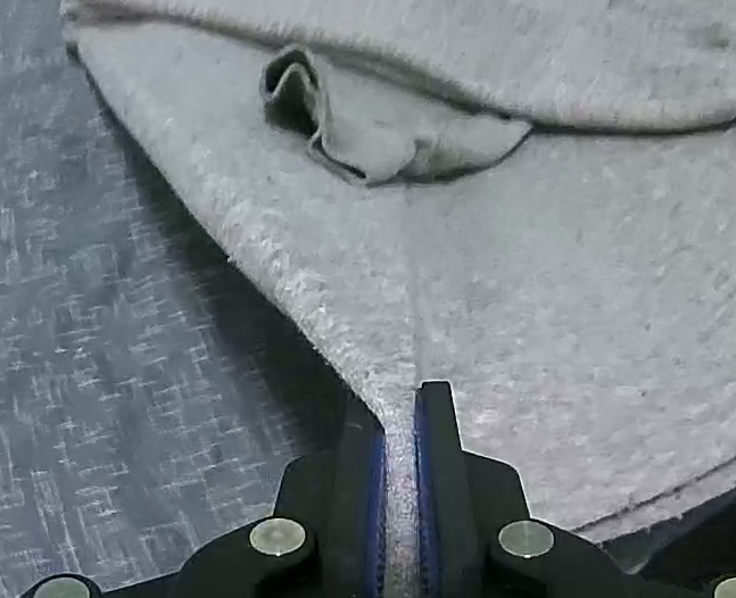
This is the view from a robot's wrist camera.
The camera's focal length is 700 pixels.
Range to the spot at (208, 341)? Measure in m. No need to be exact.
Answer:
0.33 m.
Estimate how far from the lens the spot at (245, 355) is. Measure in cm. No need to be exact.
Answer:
33 cm.
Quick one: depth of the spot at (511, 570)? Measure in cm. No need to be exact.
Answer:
7 cm.
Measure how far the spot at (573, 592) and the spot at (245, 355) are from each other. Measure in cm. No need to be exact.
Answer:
28 cm.
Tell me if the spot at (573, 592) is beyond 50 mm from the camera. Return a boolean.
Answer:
True
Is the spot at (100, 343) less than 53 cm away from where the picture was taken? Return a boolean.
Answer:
True
